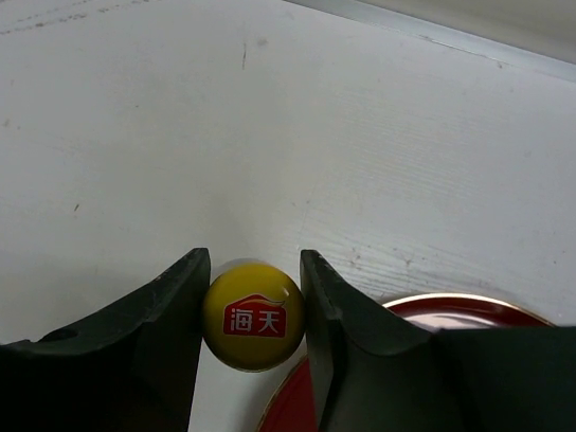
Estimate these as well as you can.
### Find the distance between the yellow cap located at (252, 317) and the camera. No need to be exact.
12 centimetres

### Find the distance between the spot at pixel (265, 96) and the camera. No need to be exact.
35 centimetres

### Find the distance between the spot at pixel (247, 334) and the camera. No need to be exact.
12 centimetres

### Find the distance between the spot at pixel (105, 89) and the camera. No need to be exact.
33 centimetres

